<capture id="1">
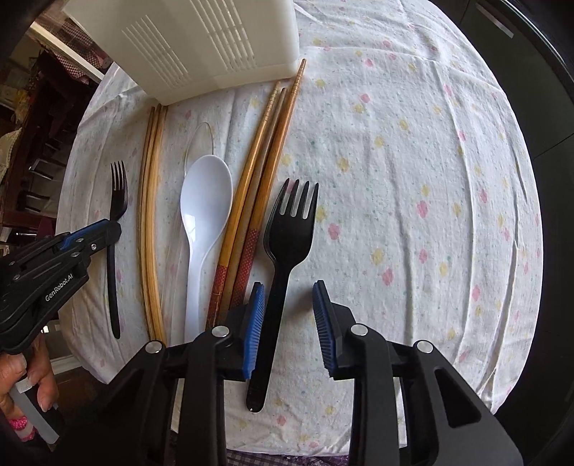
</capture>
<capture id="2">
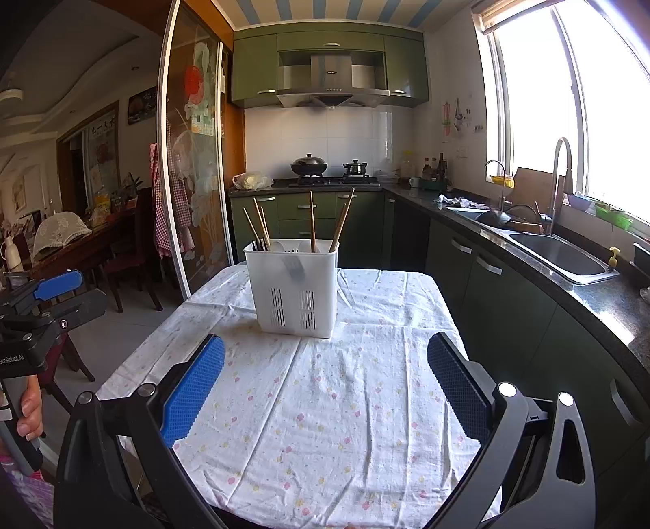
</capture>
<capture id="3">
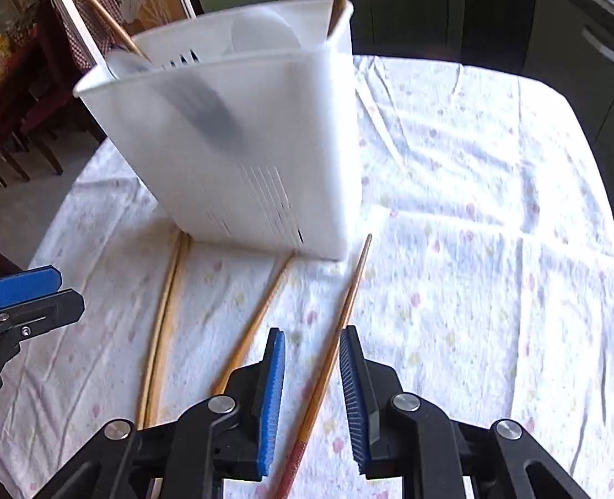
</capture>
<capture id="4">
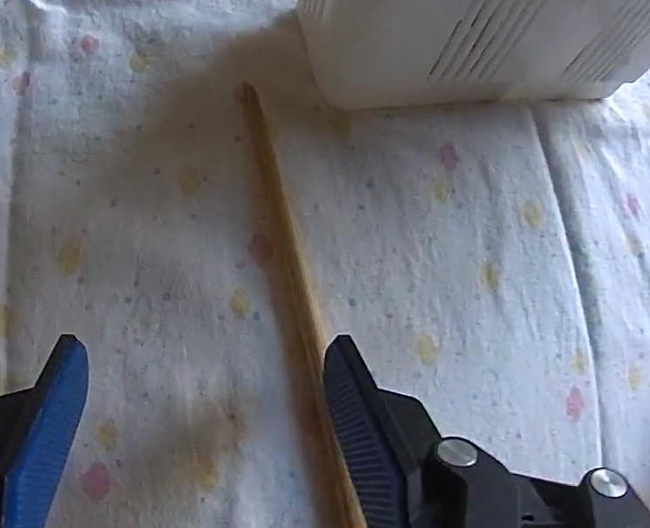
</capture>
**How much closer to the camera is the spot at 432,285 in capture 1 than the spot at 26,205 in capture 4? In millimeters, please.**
25

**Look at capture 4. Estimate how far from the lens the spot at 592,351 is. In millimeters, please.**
166

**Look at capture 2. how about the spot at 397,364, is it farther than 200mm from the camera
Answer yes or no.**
yes

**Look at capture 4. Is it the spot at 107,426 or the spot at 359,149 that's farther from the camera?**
spot at 359,149

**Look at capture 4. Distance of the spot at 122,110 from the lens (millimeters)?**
156

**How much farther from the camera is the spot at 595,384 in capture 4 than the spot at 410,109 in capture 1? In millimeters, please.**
36

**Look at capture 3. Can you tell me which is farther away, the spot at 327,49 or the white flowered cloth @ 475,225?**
white flowered cloth @ 475,225

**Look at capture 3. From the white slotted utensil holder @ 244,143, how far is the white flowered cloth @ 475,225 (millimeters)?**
177

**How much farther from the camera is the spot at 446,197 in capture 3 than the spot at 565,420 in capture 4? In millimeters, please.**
91

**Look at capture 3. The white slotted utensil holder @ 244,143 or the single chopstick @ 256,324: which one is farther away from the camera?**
single chopstick

